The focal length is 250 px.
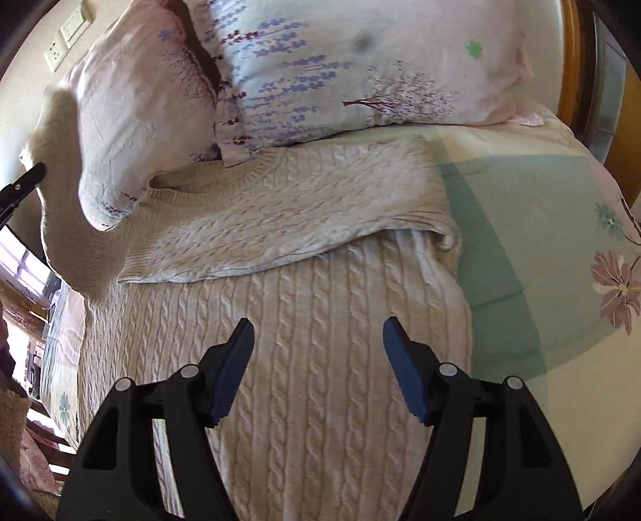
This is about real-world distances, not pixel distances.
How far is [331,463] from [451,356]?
95 millimetres

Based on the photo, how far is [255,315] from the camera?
169 mm

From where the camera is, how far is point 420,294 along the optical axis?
15.1cm

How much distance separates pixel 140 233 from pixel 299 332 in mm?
245

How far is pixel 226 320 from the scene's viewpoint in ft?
0.56

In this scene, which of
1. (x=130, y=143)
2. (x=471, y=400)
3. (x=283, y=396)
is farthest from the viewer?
(x=130, y=143)

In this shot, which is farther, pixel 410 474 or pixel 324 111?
pixel 324 111

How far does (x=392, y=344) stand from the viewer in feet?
0.34

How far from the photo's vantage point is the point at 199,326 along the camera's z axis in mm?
171

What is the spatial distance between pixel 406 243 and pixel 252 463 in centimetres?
18.3

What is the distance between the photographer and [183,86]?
220 mm

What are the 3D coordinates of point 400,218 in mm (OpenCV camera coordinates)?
(51, -37, 157)

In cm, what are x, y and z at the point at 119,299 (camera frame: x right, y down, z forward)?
(-21.9, 2.9, 19.8)

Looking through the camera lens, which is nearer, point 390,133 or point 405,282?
point 405,282

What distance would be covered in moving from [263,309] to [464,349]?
0.14 meters

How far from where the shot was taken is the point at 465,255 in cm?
17.5

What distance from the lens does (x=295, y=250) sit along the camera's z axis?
0.18 m
